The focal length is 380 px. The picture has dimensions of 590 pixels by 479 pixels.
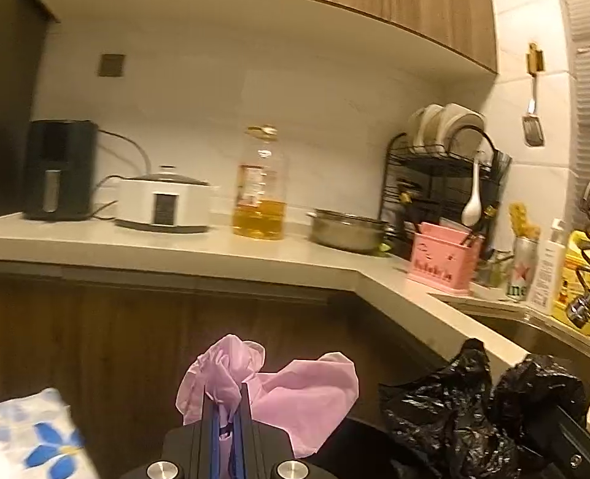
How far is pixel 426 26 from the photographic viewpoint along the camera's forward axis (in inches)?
40.68

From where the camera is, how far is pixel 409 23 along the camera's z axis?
101.6 centimetres

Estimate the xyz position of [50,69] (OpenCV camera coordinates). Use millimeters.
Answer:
(-812, -652, 1046)

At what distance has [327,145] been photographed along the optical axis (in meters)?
1.367

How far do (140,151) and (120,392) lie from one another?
2.604 ft

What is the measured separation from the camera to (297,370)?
0.134 meters

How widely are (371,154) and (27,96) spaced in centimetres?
124.4

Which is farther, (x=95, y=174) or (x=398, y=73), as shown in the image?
(x=398, y=73)

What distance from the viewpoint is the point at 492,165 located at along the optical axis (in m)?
1.097

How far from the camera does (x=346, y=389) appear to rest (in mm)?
133

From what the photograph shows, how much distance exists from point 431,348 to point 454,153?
2.541 ft

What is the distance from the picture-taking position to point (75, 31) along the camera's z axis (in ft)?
3.452

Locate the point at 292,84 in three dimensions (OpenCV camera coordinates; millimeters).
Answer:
(10, -565, 1303)

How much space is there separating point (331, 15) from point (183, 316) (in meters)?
0.967

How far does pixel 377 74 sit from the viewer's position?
4.528 ft

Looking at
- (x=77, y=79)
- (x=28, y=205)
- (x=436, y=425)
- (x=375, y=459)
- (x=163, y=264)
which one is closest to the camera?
(x=436, y=425)

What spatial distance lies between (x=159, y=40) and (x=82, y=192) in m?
0.623

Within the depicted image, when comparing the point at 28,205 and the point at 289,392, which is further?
the point at 28,205

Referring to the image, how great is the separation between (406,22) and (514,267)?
0.777 m

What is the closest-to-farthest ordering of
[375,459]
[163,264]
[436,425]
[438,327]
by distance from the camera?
1. [436,425]
2. [375,459]
3. [438,327]
4. [163,264]

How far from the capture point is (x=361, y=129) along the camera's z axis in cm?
139.4

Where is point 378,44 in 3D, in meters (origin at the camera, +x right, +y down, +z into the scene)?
(0.315, -0.689, 1.191)
